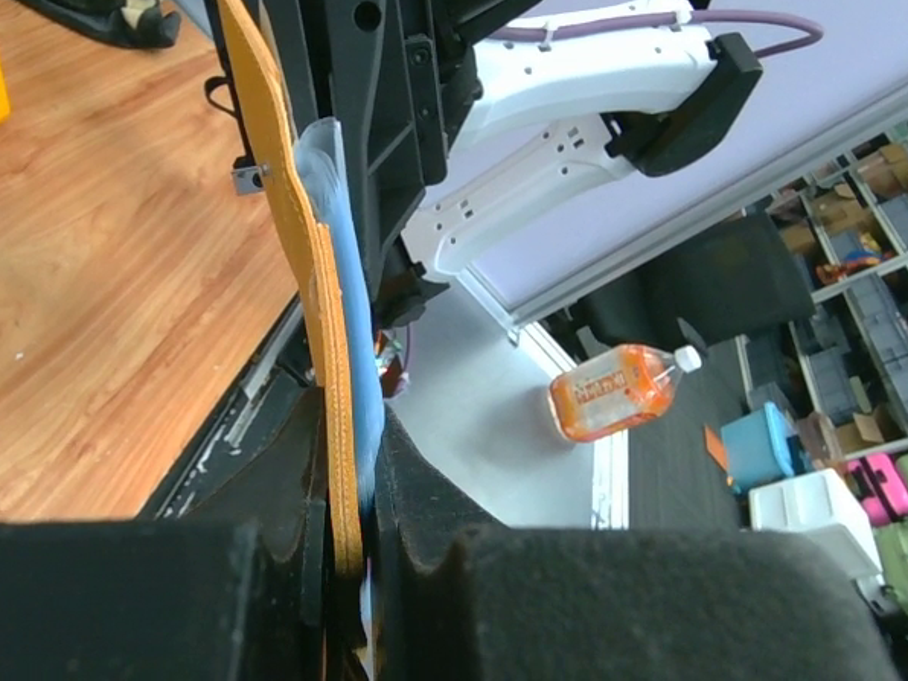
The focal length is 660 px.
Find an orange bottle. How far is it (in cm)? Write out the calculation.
Pixel: (613, 392)
Edge pixels: (554, 415), (699, 357)
Span in the image = √((699 − 554)² + (415 − 357)²) = 156 px
Actual span ≈ 20.2 cm
Depth = focal length × actual span / span in the image = 660 × 20.2 / 156 = 85.5 cm
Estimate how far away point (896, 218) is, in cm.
444.7
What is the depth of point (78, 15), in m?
0.644
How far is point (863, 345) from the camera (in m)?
4.276
